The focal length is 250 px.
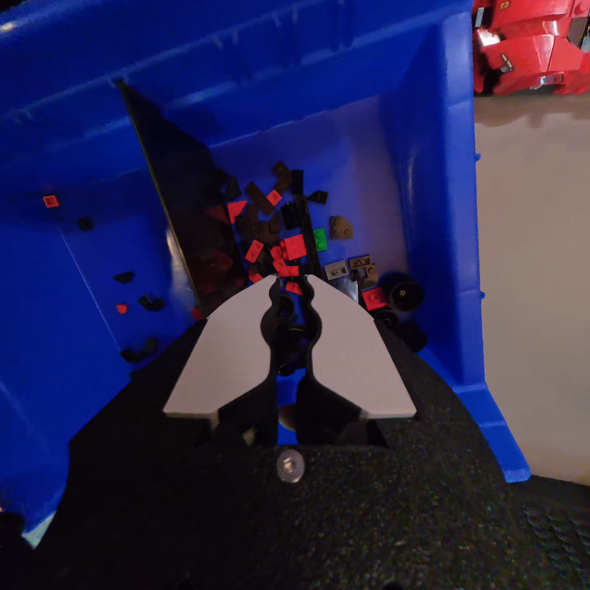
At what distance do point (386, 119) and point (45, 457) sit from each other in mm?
314

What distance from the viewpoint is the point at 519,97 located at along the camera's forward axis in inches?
6.16

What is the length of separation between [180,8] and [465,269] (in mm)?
165

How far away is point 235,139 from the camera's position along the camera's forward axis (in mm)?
169

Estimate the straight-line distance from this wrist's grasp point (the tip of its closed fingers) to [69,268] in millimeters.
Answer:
186

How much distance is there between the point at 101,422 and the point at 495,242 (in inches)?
9.44

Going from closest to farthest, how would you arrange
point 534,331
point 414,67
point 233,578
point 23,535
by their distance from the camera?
point 233,578 < point 414,67 < point 23,535 < point 534,331

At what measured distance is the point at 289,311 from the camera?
0.20 metres

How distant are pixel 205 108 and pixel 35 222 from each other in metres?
0.16

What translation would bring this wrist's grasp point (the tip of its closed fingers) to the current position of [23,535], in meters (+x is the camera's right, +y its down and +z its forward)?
(-0.168, 0.159, 0.010)

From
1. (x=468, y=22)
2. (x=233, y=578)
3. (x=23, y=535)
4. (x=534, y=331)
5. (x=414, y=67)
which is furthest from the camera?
(x=534, y=331)

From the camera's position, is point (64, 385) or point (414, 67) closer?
point (414, 67)

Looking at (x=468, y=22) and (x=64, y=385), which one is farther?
(x=64, y=385)

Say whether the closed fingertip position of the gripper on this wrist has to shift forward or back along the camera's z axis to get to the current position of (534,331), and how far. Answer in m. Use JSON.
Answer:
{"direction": "forward", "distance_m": 0.054}

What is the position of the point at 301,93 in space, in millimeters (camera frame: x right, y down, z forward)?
(4, -112, 138)

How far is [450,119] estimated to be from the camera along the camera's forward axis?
119mm

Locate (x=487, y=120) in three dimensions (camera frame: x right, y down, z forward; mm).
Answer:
(125, -114, 161)

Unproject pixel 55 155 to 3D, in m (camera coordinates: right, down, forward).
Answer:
(-0.134, -0.078, 0.138)

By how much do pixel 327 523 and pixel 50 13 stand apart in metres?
0.15

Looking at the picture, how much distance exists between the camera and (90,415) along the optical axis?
0.19m

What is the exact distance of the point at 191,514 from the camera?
0.142 ft

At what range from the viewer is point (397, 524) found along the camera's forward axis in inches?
1.69

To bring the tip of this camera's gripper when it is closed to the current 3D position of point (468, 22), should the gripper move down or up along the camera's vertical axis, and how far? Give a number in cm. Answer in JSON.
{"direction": "up", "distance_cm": 11.0}

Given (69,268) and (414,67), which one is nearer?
(414,67)

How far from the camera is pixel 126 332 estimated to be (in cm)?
21.9

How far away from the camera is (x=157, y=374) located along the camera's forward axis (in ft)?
0.24
